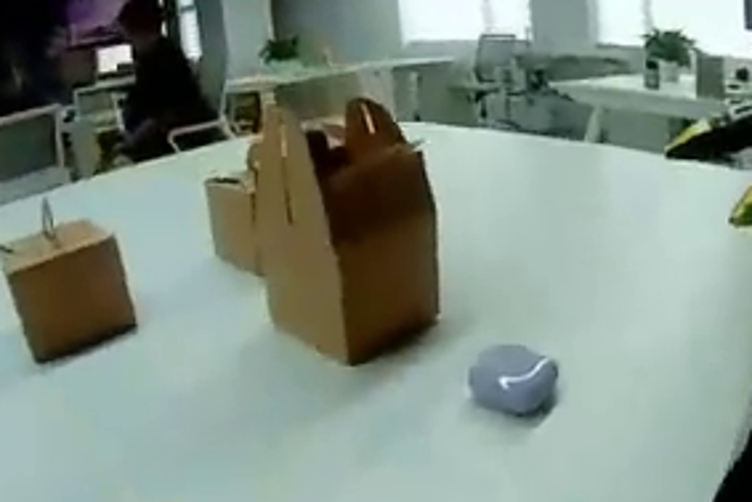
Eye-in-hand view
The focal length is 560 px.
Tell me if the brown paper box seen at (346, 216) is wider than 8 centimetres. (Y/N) Y
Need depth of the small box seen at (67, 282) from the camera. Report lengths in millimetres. Roughly 421 millimetres from the viewpoint.
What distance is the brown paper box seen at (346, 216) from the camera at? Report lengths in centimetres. 34.7 centimetres from the camera.
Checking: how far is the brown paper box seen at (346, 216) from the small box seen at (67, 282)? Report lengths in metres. It comes to 0.232 metres.
